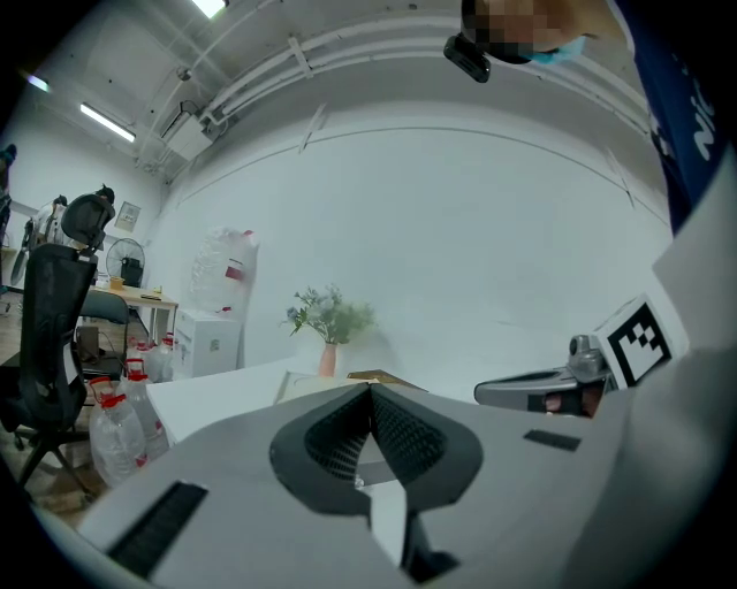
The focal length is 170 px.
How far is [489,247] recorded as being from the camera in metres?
0.624

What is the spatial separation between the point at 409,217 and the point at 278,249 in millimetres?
720

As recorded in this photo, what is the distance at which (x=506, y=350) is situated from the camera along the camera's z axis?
56.1 centimetres

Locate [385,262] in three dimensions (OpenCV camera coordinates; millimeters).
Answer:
(70, -143, 732)

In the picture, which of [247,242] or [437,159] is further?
[247,242]

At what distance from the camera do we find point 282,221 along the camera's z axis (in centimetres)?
92.7

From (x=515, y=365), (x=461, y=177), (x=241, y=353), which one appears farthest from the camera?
(x=241, y=353)

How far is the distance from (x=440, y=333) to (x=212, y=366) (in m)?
1.132

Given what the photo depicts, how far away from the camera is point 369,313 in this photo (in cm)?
53.4

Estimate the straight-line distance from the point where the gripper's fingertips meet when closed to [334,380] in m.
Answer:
0.363

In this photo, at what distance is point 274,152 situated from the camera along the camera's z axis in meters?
1.111

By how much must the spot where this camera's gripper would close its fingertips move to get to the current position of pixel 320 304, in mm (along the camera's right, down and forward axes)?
(-162, -27, 436)

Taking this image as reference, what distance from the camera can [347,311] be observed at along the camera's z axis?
550 mm

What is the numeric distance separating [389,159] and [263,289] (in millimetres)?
1006

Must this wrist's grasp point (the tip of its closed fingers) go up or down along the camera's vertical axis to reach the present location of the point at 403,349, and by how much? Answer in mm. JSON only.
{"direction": "down", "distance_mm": 158}

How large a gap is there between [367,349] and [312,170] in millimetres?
1100

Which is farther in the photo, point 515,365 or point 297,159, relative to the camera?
point 297,159

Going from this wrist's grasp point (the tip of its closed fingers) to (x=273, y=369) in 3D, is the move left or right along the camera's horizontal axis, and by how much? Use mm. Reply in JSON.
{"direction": "left", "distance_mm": 354}

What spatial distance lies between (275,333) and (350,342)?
41.8cm

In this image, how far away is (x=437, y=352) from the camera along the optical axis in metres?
0.632

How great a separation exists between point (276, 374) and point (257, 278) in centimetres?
63.1

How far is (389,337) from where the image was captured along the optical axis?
687 millimetres

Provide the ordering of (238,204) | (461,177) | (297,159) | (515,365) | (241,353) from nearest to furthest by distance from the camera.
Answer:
1. (515,365)
2. (461,177)
3. (241,353)
4. (297,159)
5. (238,204)

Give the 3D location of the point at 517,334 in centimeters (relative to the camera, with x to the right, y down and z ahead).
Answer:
(58.6, 15.0, 55.5)

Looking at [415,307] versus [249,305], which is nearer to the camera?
[415,307]

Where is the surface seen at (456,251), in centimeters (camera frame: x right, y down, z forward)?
(36.1, -18.5, 65.9)

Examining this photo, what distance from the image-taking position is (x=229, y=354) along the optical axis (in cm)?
81.4
